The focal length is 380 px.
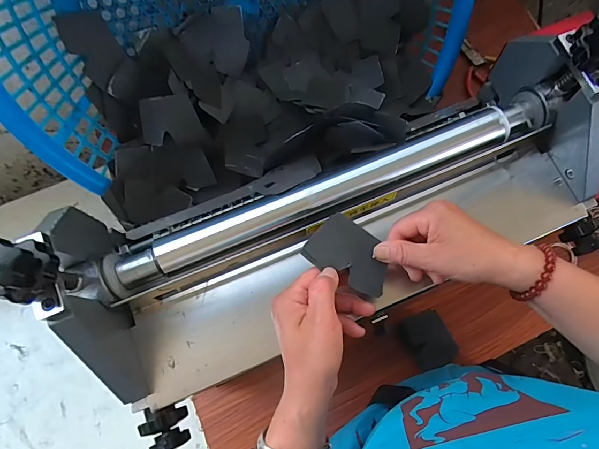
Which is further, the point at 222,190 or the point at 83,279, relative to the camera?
the point at 222,190

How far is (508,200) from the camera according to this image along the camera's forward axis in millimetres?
406

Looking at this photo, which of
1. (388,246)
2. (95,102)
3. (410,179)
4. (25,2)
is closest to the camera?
(388,246)

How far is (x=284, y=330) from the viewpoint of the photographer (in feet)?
0.978

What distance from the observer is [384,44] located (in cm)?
54.2

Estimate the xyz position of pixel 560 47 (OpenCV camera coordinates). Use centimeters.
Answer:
(25.8, -17.4, 36.0)

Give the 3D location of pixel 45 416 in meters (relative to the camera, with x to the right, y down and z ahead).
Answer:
(-0.355, 0.274, 0.558)

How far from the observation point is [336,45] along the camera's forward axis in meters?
0.547

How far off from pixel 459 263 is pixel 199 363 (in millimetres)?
266

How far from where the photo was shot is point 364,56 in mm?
556

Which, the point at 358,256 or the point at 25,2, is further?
the point at 25,2

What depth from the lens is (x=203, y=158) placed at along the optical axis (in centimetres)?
52.3

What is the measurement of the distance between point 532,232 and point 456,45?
0.279 meters

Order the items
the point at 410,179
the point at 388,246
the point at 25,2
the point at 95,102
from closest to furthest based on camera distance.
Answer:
1. the point at 388,246
2. the point at 410,179
3. the point at 25,2
4. the point at 95,102

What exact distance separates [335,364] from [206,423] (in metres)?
0.342

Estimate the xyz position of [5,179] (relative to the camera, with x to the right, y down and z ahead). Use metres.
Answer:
(-0.507, -0.073, 0.733)

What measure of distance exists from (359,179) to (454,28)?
27.9 cm

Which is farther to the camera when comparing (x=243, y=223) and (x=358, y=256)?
(x=243, y=223)

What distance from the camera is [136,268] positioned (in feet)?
1.240

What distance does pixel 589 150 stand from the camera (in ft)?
1.200

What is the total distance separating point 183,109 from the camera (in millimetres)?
489

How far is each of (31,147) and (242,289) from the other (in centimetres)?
27.3

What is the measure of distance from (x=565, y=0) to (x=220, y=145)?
97.4 cm
